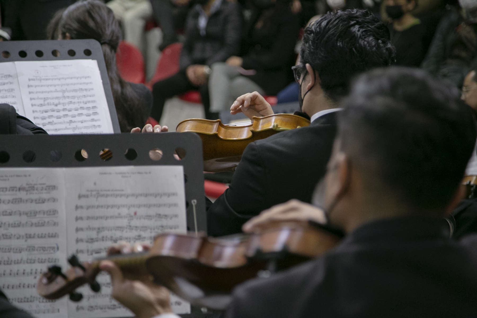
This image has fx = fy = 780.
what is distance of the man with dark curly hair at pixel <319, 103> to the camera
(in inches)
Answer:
74.3 inches
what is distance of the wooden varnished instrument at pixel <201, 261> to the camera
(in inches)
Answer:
53.0 inches
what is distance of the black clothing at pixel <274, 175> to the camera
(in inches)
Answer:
69.1 inches
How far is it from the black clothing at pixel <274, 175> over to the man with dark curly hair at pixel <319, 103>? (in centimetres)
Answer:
24.7 centimetres
